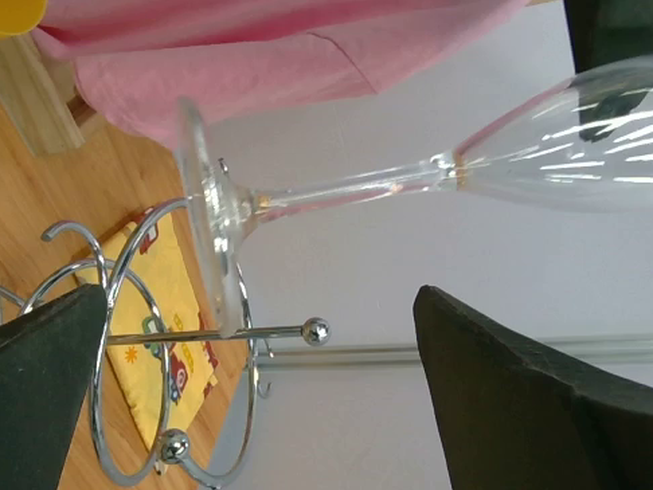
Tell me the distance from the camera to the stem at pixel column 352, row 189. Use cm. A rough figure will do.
The depth is 16 centimetres.

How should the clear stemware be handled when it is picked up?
Grip it gently and steadily, because it looks fragile and could break.

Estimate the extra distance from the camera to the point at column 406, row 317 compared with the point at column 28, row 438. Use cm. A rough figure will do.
About 79 centimetres.

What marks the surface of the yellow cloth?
It has small, colorful printed pictures on it.

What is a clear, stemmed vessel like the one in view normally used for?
It is normally used for drinking beverages such as wine.

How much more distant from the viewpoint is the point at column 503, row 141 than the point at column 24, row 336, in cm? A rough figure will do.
The point at column 503, row 141 is 7 centimetres farther back.

